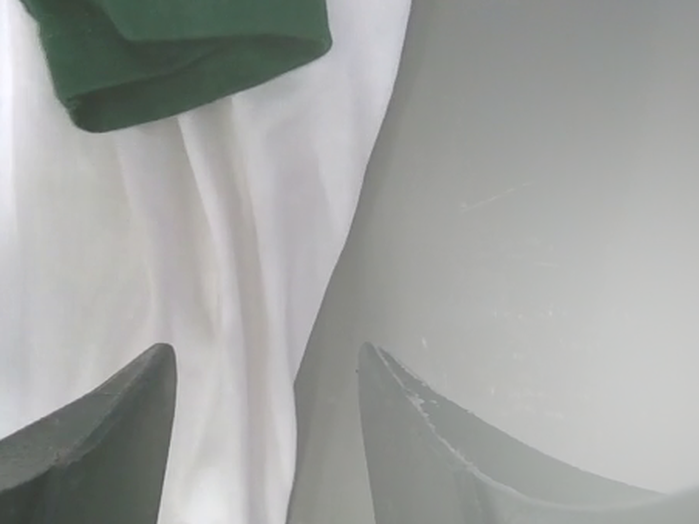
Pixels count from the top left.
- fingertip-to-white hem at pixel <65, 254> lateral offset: Left by 6.2 cm.
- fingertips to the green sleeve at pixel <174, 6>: 8.4 cm.
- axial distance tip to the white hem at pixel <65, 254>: 4.2 cm.
